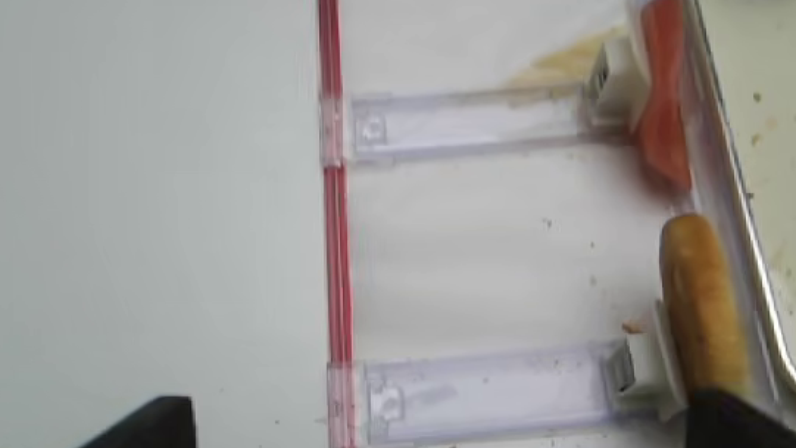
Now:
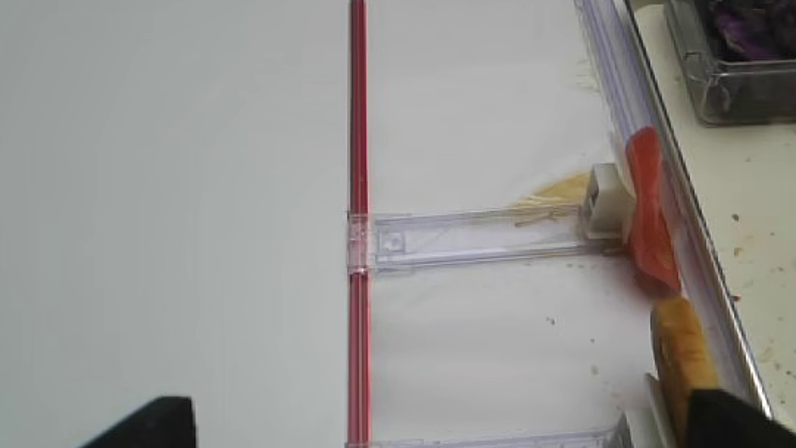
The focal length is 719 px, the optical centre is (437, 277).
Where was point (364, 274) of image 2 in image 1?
[340, 168]
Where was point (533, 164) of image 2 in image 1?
[531, 30]
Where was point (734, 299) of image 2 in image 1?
[749, 197]
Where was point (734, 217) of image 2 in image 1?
[756, 97]
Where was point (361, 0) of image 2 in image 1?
out of view
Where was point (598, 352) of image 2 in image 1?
[598, 259]
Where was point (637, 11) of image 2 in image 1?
out of view
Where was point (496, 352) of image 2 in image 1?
[488, 259]
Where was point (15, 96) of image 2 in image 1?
out of view
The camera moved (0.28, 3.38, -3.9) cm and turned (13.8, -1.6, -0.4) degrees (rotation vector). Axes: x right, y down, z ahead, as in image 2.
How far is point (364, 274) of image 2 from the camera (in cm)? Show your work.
In image 1: (340, 168)
Lens distortion: small
Without the rotation = (340, 168) rotated by (-13.8, 1.6, 0.4) degrees = (361, 342)
Disparity in y = 342 - 274 = 68 px
Pixels from centre = 342 - 277 = 65 px
Depth = (focal length * move down - pixels from centre * move ahead) / disparity = (719 * 3.38 - 65 * (-3.9)) / 68 = (2430.22 - (-253.5)) / 68 = 2683.72 / 68 = 39.5 cm
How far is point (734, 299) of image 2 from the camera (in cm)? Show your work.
In image 1: (749, 197)
Lens distortion: small
Without the rotation = (749, 197) rotated by (-13.8, 1.6, 0.4) degrees = (774, 373)
Disparity in y = 373 - 299 = 74 px
Pixels from centre = 373 - 277 = 96 px
Depth = (focal length * move down - pixels from centre * move ahead) / disparity = (719 * 3.38 - 96 * (-3.9)) / 74 = (2430.22 - (-374.4)) / 74 = 2804.62 / 74 = 37.9 cm
